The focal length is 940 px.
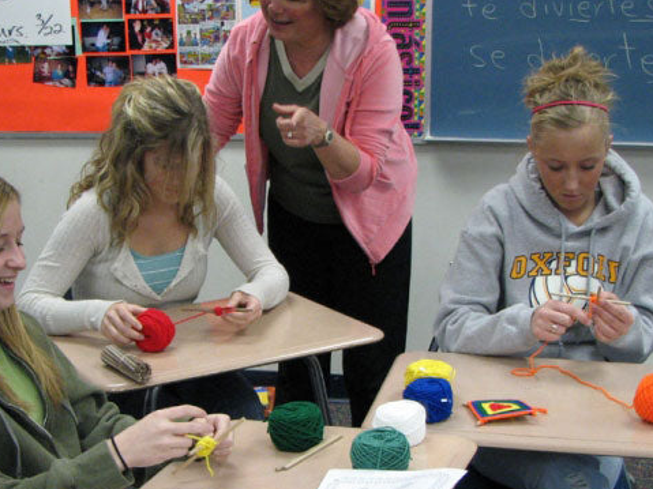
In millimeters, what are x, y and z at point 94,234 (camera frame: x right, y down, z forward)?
(-495, -20, 2007)

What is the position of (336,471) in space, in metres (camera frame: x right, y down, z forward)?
(0.01, 0.33, 1.34)

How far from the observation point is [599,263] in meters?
1.97

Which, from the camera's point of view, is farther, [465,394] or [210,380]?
[210,380]

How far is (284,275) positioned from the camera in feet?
7.30

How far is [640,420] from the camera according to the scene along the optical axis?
61.9 inches

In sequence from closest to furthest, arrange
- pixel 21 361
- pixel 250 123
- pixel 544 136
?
pixel 21 361
pixel 544 136
pixel 250 123

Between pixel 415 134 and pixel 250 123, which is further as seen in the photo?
pixel 415 134

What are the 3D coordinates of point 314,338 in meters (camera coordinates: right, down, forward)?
(-0.03, 0.20, 1.97)

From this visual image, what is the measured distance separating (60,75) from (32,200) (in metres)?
0.49

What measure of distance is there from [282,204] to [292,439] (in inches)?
46.6

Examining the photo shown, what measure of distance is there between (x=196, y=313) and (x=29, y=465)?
0.81 metres

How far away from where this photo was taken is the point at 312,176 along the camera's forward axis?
2.43 m

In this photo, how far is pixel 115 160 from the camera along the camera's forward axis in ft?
6.53

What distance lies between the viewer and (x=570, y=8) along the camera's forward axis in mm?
2986

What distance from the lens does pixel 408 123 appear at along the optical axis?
10.4 ft

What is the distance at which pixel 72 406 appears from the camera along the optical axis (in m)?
1.53

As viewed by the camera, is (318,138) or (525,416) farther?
(318,138)

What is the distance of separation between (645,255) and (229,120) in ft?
3.84

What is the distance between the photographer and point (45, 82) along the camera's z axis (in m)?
3.36

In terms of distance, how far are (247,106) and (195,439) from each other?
1.28 meters

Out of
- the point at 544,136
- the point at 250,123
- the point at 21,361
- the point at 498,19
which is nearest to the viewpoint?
the point at 21,361

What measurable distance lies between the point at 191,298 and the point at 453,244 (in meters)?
1.31
